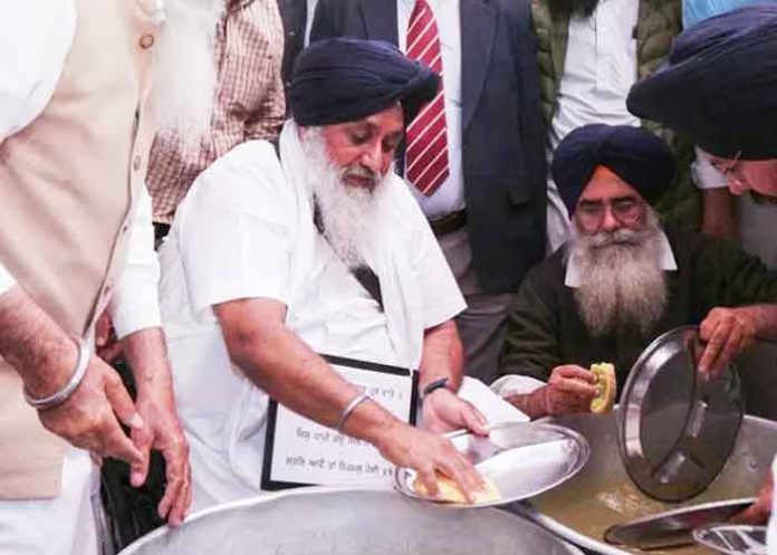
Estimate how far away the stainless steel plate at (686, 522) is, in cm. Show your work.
Opposite edges: (604, 533), (751, 503)
Actual span ≈ 18.7 cm
Apparent span = √((751 - 604)² + (533 - 503)²) = 150 px
Focal length ≈ 1150 px
Depth = focal length × actual span / apparent span = 1150 × 18.7 / 150 = 143.4 cm
